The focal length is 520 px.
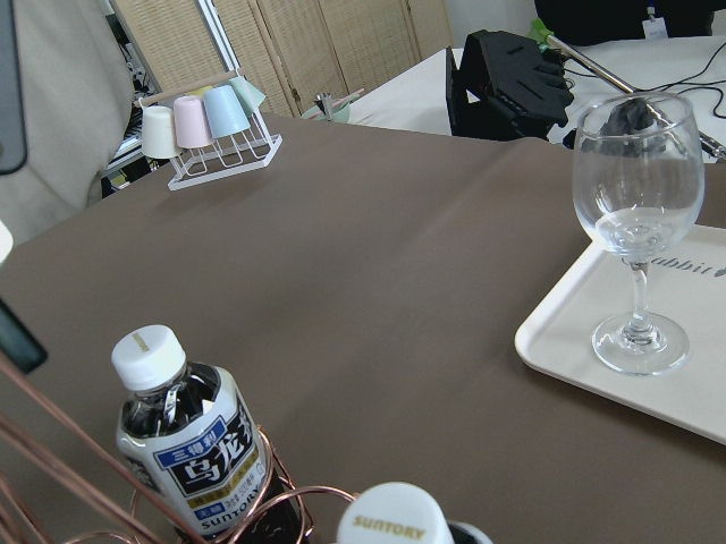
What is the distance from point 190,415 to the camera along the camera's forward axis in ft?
0.837

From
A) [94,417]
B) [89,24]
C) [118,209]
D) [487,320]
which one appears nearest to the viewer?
[487,320]

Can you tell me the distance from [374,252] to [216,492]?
424 millimetres

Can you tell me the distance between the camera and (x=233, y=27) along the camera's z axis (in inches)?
66.71

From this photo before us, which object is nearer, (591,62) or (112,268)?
(112,268)

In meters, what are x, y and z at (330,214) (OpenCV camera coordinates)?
(-0.050, -0.083, 0.779)

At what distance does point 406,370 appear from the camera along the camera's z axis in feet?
1.580

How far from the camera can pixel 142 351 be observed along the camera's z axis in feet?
0.817

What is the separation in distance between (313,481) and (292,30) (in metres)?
1.808

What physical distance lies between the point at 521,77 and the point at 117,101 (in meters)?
1.387

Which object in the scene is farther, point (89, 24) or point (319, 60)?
point (319, 60)

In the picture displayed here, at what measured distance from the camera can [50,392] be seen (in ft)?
2.089

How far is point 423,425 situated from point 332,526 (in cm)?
10.3

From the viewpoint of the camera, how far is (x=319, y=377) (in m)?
0.510

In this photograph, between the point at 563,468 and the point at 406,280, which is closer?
the point at 563,468

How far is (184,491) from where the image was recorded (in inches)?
10.40

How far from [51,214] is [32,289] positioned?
687 mm

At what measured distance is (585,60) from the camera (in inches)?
41.25

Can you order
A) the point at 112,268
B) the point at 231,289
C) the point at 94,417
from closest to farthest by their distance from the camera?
the point at 94,417
the point at 231,289
the point at 112,268

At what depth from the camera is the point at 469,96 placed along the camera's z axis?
1.051 metres

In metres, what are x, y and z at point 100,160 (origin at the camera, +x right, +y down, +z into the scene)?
(-0.826, -0.345, 1.640)

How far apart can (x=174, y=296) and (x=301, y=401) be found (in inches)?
12.94

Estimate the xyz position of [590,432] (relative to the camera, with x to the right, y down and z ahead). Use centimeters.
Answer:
(16.2, 11.6, 37.6)
